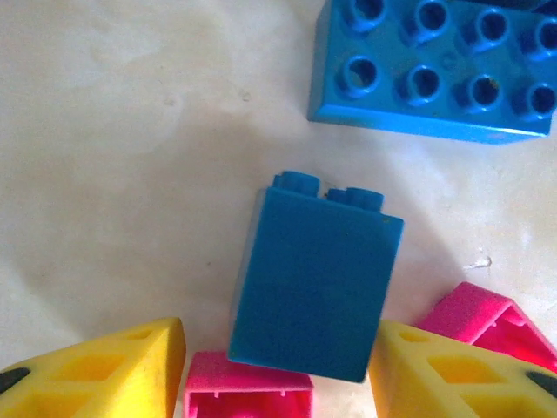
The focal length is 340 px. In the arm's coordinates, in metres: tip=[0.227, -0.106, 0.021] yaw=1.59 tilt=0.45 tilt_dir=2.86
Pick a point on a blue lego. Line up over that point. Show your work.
Blue lego: pixel (318, 261)
Spot straight below the gripper: (275, 336)
Offset right in the image ≈ 0.006 m
Offset up in the image ≈ 0.024 m
Image right, in the arm's axes = (cos(yaw), sin(yaw)) = (cos(1.59), sin(1.59)) = (-0.019, 1.000)
Image up, in the arm's axes = (-sin(yaw), cos(yaw)) = (-1.000, -0.019)
Move = offset right × image right + offset up × image up = 0.006 × (-0.019, 1.000) + 0.024 × (-1.000, -0.019) = (-0.024, 0.006) m
New position = tip + move = (0.227, -0.106) + (-0.024, 0.006) = (0.203, -0.100) m
Length of the move = √((-0.024)² + 0.006²) = 0.025 m
Lined up before moving (within 0.02 m)? 0.025 ≥ 0.02, so no
